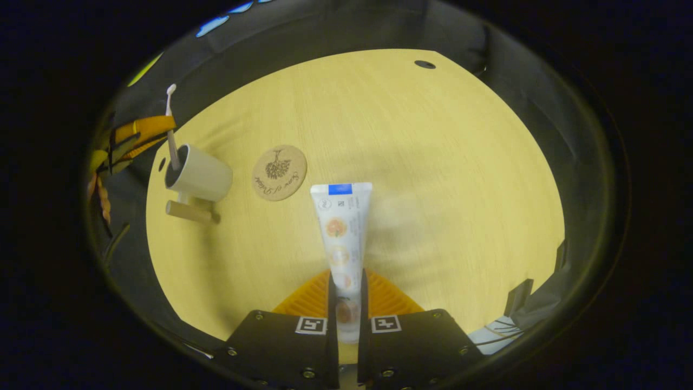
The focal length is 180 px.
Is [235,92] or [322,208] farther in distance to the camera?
[235,92]

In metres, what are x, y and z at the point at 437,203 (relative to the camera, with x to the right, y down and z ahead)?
(0.116, -0.012, 0.193)

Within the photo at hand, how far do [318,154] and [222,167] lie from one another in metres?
0.158

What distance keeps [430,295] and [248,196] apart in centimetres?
28.5

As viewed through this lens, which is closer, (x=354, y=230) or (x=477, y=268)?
(x=354, y=230)

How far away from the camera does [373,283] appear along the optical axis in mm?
119

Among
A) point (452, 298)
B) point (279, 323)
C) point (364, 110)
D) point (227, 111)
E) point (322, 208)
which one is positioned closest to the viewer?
point (279, 323)

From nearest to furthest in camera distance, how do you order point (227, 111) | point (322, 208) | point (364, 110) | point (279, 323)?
point (279, 323)
point (322, 208)
point (364, 110)
point (227, 111)

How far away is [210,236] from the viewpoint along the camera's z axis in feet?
0.771

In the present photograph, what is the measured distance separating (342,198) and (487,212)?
0.676 ft

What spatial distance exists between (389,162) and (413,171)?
0.034 m

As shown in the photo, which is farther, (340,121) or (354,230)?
(340,121)

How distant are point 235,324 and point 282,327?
256 mm

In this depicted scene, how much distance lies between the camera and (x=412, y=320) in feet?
0.216

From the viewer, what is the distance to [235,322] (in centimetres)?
19.9

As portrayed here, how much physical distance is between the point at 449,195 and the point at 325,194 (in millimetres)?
167

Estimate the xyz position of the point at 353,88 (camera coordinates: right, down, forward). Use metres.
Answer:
(0.023, -0.261, 0.258)

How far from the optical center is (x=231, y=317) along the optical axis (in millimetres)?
202

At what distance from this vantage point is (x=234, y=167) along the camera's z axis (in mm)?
255

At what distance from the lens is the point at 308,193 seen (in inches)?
8.71

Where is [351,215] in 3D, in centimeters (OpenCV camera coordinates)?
(0.6, 0.2, 10.8)

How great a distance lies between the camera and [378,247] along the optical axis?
7.66 inches

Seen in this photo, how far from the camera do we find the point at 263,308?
0.653 ft
